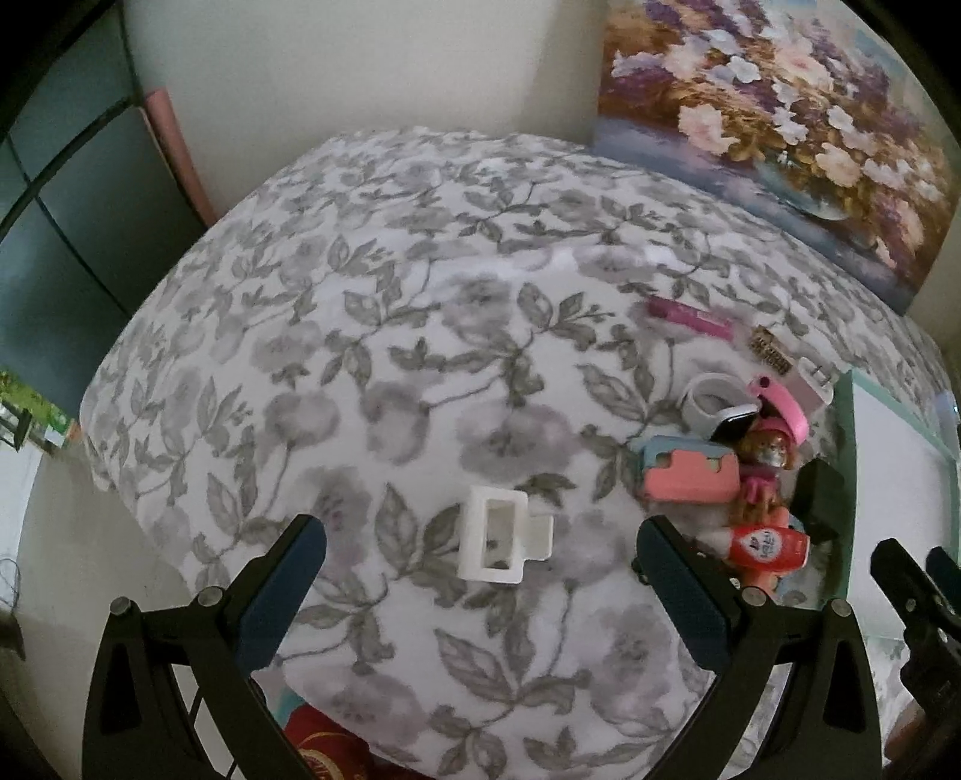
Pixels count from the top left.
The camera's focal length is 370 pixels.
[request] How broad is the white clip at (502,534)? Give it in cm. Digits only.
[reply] 4.8
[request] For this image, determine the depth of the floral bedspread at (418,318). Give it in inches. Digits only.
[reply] 11.3
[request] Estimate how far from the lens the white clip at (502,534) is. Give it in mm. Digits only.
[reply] 208
